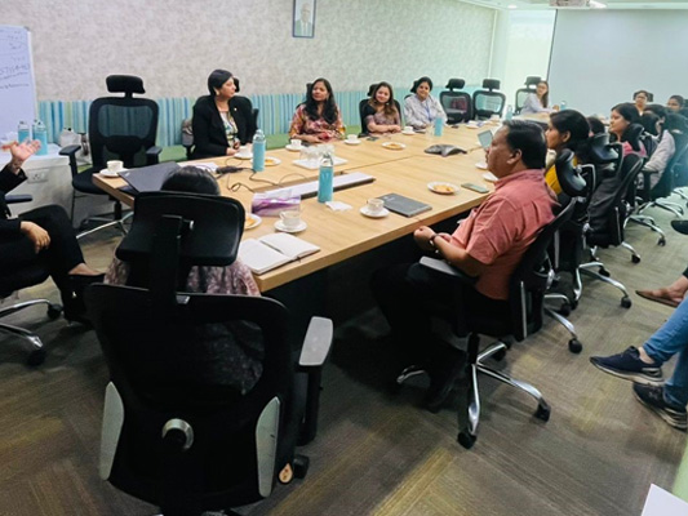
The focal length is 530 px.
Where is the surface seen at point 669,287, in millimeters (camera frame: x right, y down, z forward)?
(2177, 195, 3353)

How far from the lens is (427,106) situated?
18.6 ft

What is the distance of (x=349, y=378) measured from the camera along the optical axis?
244 cm

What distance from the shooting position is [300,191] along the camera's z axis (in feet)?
8.78

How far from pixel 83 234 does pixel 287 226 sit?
234 cm

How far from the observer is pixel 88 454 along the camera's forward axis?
1.99m

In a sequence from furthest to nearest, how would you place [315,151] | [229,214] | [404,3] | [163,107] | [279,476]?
[404,3] → [163,107] → [315,151] → [279,476] → [229,214]

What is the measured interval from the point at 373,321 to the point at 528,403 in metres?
0.99

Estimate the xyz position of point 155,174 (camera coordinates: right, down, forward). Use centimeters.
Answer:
(-88, -39, 263)

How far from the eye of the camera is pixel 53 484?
6.10 feet

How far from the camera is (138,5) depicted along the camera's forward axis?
4.67 metres

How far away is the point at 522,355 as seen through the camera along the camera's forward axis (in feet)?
8.73

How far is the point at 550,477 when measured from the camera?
186 cm

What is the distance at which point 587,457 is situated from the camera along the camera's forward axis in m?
1.96

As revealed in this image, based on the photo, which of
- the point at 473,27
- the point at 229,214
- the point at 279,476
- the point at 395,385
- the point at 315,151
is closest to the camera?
the point at 229,214

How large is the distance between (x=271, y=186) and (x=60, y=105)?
2579 millimetres

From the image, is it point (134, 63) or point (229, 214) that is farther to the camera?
point (134, 63)

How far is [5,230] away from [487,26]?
29.5 feet

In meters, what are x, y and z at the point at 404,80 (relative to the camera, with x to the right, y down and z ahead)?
(0.92, -2.63, 7.85)

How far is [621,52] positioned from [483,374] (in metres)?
7.81

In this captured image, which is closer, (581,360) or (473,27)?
(581,360)

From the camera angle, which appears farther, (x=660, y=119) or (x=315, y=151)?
(x=660, y=119)

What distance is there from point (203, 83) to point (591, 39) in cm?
652
